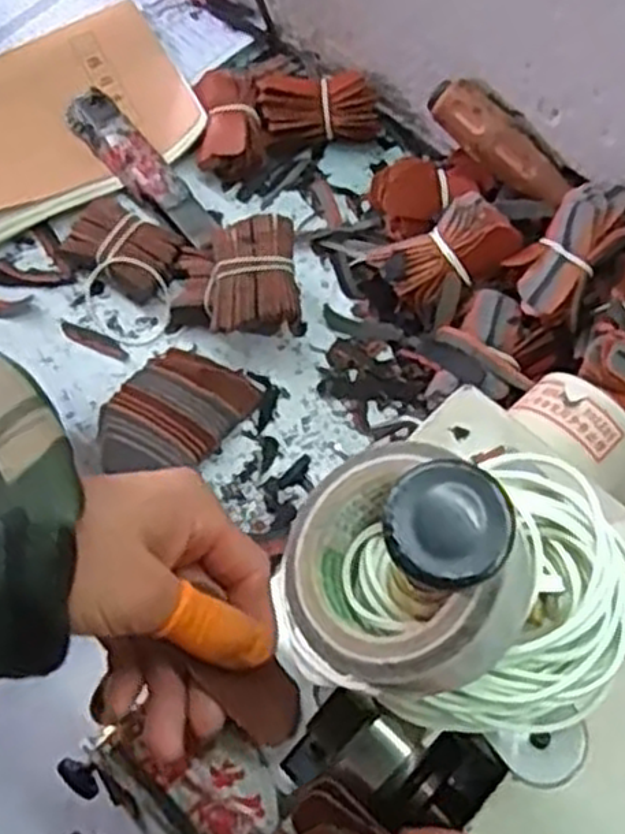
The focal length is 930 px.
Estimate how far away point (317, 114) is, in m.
0.62
